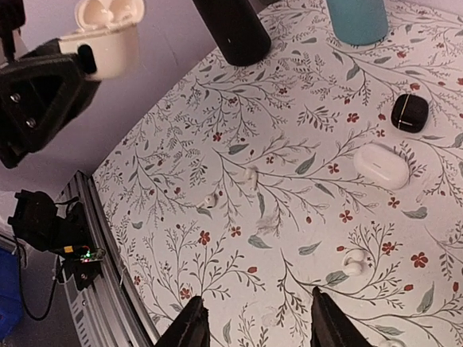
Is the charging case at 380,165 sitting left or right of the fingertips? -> right
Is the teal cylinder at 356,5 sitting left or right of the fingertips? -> right
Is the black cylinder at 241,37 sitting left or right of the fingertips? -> left
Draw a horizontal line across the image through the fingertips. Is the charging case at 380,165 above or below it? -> above
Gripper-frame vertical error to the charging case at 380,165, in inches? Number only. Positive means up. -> -1.0
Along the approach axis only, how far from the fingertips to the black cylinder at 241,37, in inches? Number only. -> 17.2
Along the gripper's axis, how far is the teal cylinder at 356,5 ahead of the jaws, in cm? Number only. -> 34.4
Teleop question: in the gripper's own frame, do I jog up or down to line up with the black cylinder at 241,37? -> up
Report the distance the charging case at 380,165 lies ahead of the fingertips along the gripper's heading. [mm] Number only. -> 180
